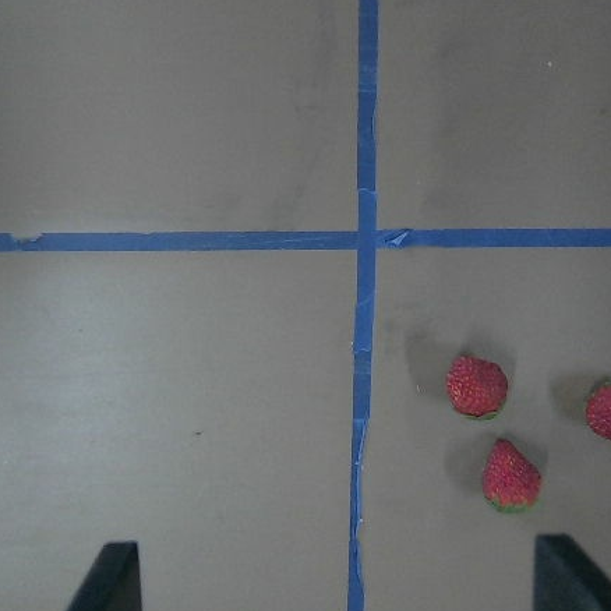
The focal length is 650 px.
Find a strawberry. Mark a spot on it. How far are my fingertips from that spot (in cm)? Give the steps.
Where the fingertips would meet: pixel (332, 553), depth ≈ 16.0 cm
Strawberry: pixel (512, 479), depth ≈ 35.1 cm
Ahead = object depth - fingertip depth = 35.1 - 16.0 = 19.1 cm
Right of the fingertips ≈ 11.2 cm
Down from the fingertips ≈ 2.9 cm
Straight-line distance = √(ahead² + right² + down²) = √(19.1² + 11.2² + 2.9²) = 22.3 cm
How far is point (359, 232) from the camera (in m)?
0.348
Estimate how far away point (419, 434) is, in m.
0.370
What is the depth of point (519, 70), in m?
0.333
